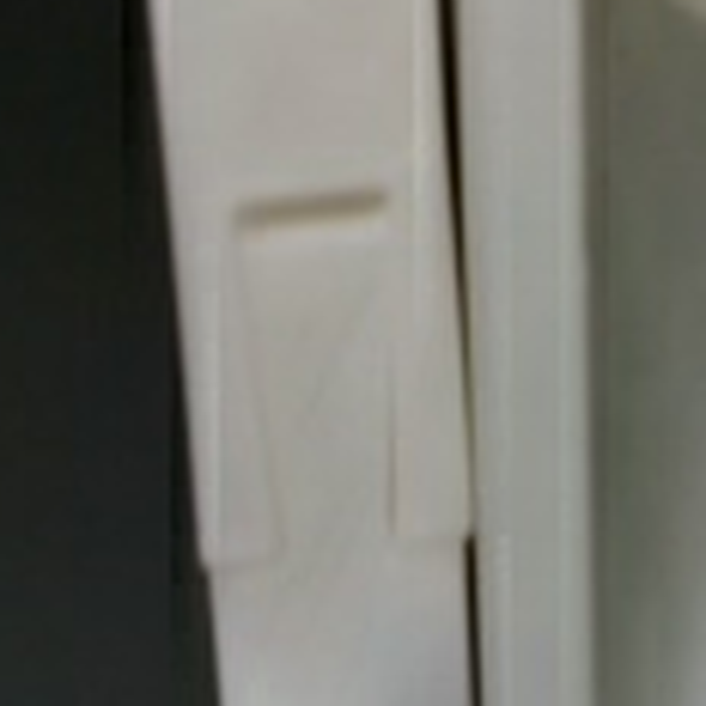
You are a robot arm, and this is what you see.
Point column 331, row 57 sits 7.5 centimetres from the camera.
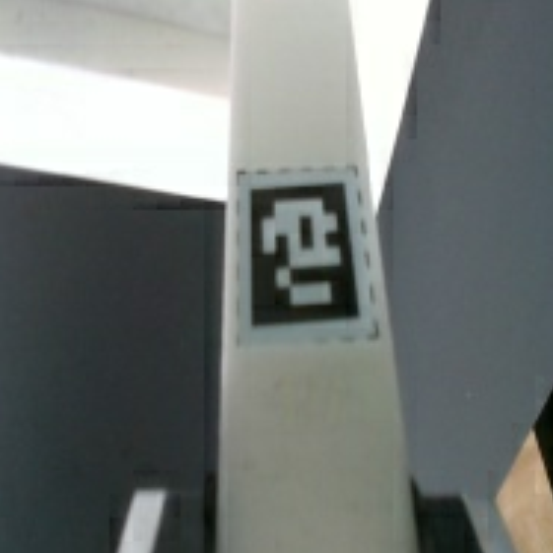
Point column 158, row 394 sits 28.1 centimetres from the camera.
